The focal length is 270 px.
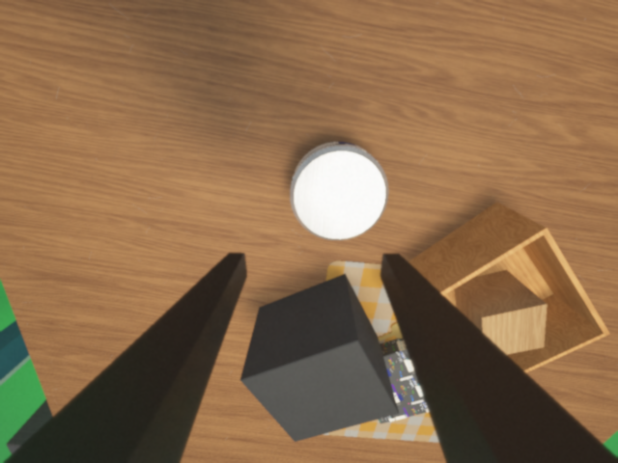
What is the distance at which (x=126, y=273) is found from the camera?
1.012 ft

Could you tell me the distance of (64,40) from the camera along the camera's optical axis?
215 mm

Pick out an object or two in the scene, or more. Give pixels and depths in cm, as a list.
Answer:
- cube (504, 311): 25.1 cm
- box (318, 362): 22.7 cm
- bin (527, 265): 29.3 cm
- can (338, 191): 22.8 cm

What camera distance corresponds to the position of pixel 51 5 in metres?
0.205

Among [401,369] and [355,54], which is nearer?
[355,54]

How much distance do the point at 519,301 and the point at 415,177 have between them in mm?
152

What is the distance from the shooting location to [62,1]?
204 mm

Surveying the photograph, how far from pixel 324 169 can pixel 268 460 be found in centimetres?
52.2

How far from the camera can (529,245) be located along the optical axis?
0.260 m

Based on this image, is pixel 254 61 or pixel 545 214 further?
pixel 545 214

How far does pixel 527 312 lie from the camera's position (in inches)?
9.78

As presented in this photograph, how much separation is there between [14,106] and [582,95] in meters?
0.485

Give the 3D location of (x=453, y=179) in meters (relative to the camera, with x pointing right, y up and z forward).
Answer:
(0.138, 0.049, 0.258)

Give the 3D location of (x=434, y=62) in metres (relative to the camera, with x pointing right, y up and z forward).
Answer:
(0.101, 0.136, 0.218)

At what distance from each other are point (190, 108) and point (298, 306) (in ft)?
0.706

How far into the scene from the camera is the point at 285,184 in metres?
0.262

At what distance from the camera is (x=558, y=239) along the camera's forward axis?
284mm

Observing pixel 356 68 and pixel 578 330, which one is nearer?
pixel 356 68
